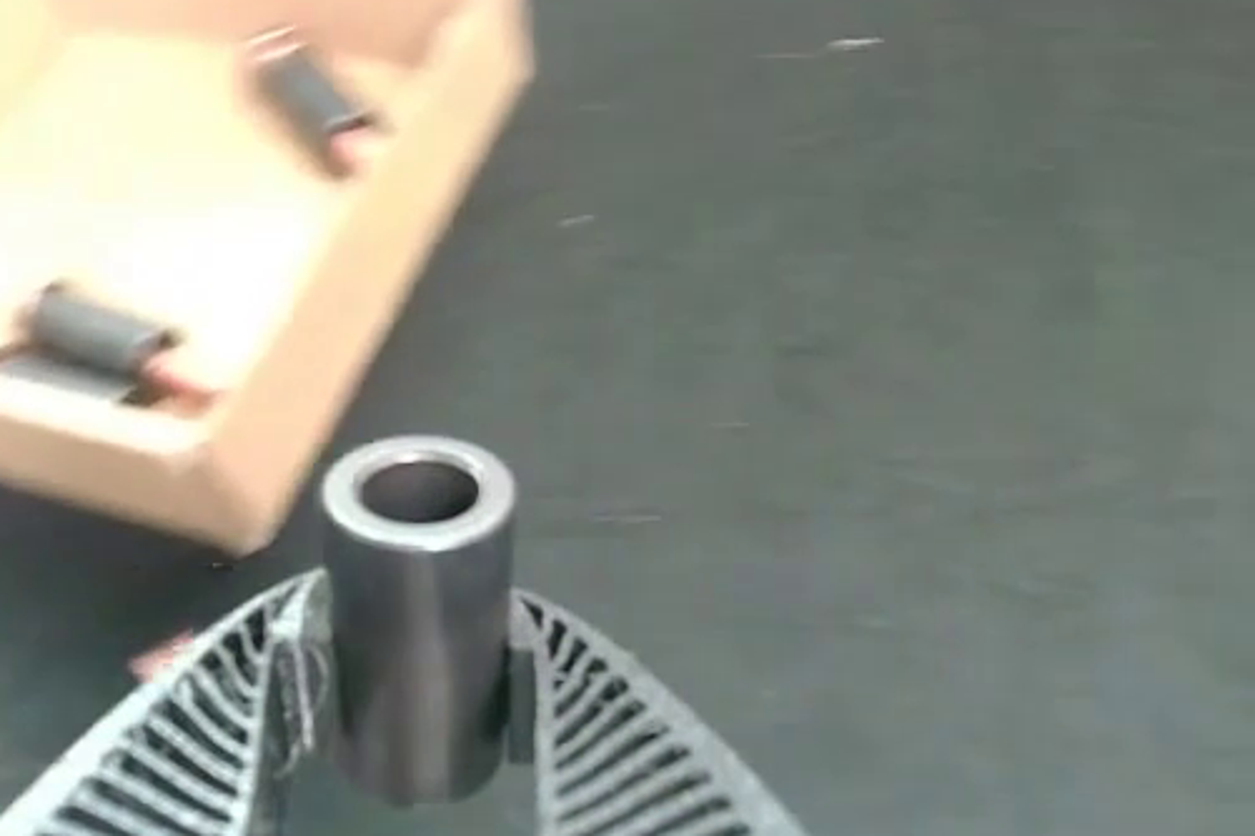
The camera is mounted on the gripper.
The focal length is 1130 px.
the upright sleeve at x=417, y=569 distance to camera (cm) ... 11
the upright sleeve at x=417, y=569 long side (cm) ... 4
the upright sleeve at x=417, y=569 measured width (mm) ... 19
